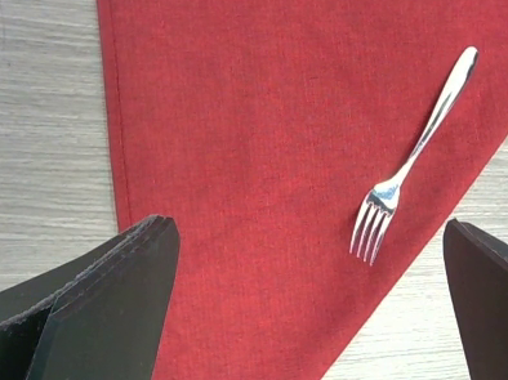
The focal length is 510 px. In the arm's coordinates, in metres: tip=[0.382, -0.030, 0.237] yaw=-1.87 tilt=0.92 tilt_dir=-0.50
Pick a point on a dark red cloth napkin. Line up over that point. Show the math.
Dark red cloth napkin: pixel (286, 25)
Going straight down, the gripper lands at: (231, 197)
Gap right in the image ≈ 0.038 m
Gap up in the image ≈ 0.125 m
Image right, in the arm's axes = (cos(yaw), sin(yaw)) = (cos(-1.87), sin(-1.87)) = (-0.295, -0.956)
Image up, in the arm's axes = (-sin(yaw), cos(yaw)) = (0.956, -0.295)
Move = gap right × image right + gap up × image up = 0.038 × (-0.295, -0.956) + 0.125 × (0.956, -0.295) = (0.108, -0.073) m
New position = tip + move = (0.382, -0.030) + (0.108, -0.073) = (0.490, -0.103) m
Distance to move = √(0.108² + (-0.073)²) = 0.130 m
Already lined up (within 0.02 m)? 0.130 ≥ 0.02, so no
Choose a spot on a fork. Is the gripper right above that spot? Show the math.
Fork: pixel (378, 208)
Going straight down, the gripper lands at: (231, 197)
Gap right in the image ≈ 0.111 m
Gap up in the image ≈ -0.009 m
Image right, in the arm's axes = (cos(yaw), sin(yaw)) = (cos(-1.87), sin(-1.87)) = (-0.295, -0.956)
Image up, in the arm's axes = (-sin(yaw), cos(yaw)) = (0.956, -0.295)
Move = gap right × image right + gap up × image up = 0.111 × (-0.295, -0.956) + (-0.009) × (0.956, -0.295) = (-0.041, -0.103) m
New position = tip + move = (0.382, -0.030) + (-0.041, -0.103) = (0.341, -0.133) m
Distance to move = √((-0.041)² + (-0.103)²) = 0.111 m
Lined up (within 0.02 m)? 0.111 ≥ 0.02, so no
